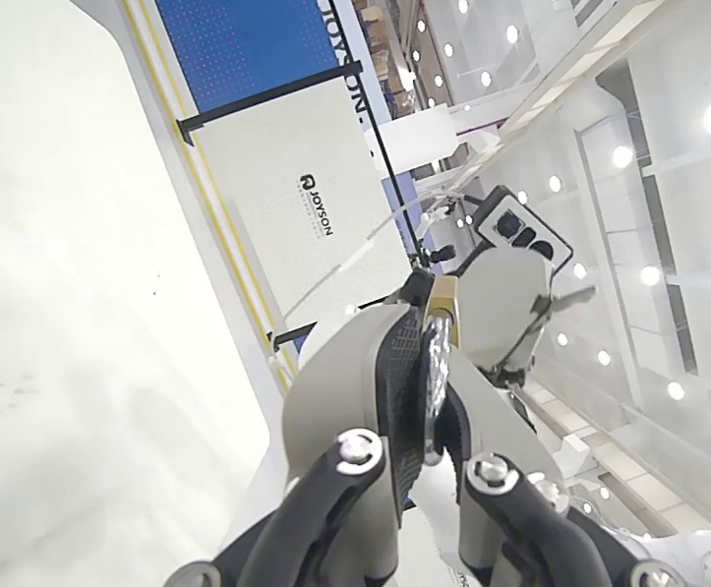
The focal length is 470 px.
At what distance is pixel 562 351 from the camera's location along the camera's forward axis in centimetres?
716.7

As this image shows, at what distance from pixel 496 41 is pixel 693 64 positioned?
114.47 inches

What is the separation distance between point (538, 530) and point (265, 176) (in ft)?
10.325

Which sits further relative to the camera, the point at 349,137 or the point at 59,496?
the point at 349,137

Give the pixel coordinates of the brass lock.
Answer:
[444,297]

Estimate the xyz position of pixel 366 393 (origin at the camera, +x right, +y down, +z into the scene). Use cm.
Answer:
(0.2, 2.2, 10.5)

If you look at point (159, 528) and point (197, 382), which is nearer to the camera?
point (159, 528)

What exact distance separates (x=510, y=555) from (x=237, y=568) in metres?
0.046

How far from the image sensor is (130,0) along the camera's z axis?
296.8cm

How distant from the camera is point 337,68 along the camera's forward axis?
2.979 metres

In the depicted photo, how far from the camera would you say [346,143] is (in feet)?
9.899

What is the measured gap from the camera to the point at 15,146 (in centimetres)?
39.8

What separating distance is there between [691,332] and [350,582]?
609.9cm

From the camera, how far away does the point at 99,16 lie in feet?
8.272

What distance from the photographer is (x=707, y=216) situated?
435.0 centimetres

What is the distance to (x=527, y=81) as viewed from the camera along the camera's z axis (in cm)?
598.0

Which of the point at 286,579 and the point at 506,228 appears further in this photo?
the point at 506,228

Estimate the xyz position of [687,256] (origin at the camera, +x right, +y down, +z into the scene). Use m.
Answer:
(3.612, -0.453, 4.685)
